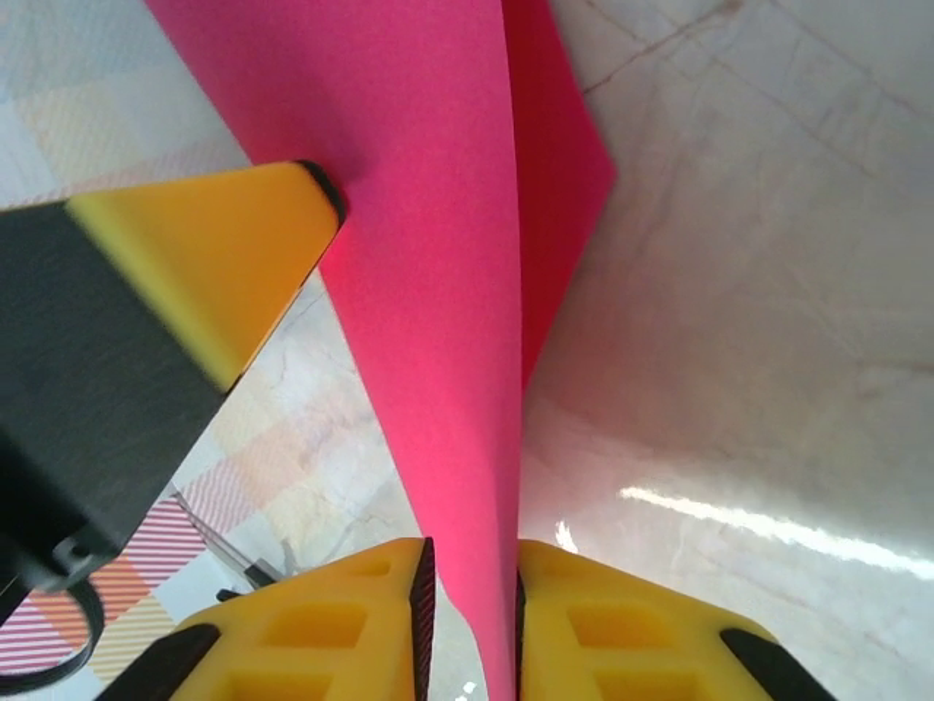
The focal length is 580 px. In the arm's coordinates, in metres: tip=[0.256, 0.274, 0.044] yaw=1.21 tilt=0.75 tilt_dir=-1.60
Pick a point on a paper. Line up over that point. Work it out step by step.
Paper: pixel (390, 94)
Spot straight below the gripper: (586, 443)
Error right in the image ≈ -0.043 m
Error up in the image ≈ 0.058 m
Image right, in the arm's axes = (cos(yaw), sin(yaw)) = (cos(1.21), sin(1.21)) = (0.353, 0.936)
Image up, in the arm's axes = (-sin(yaw), cos(yaw)) = (-0.936, 0.353)
Move = error right × image right + error up × image up = -0.043 × (0.353, 0.936) + 0.058 × (-0.936, 0.353) = (-0.069, -0.020) m
Goal = tip + move = (0.256, 0.274) + (-0.069, -0.020) = (0.187, 0.254) m
Length of the move = √((-0.069)² + (-0.020)²) = 0.072 m
Lined up before the move (within 0.02 m)? 0.072 ≥ 0.02, so no
